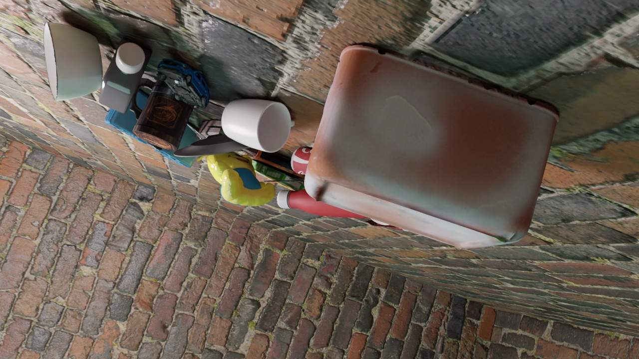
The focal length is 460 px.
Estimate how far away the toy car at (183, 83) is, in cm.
71.7
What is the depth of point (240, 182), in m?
1.00
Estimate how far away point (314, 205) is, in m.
0.99
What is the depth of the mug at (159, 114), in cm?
80.4
